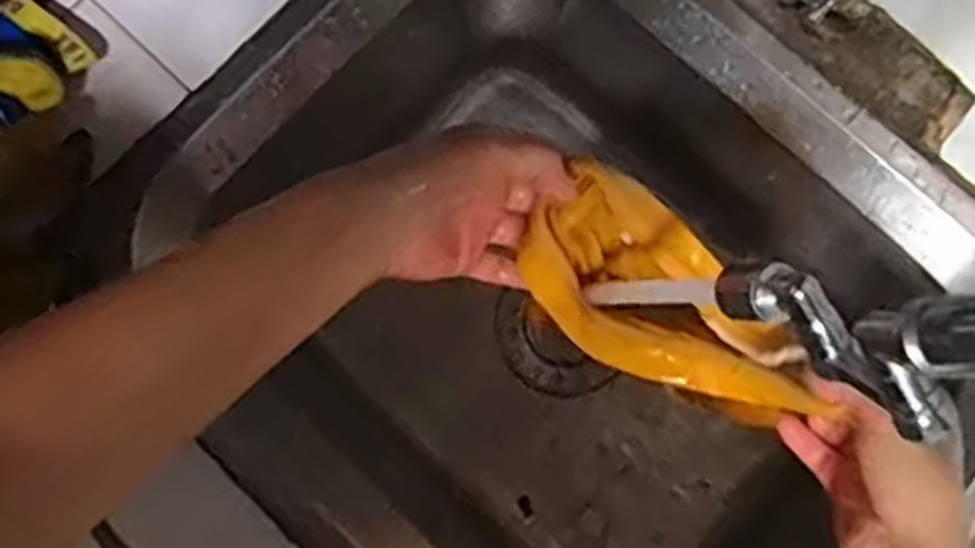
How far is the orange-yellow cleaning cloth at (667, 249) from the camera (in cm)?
52.7
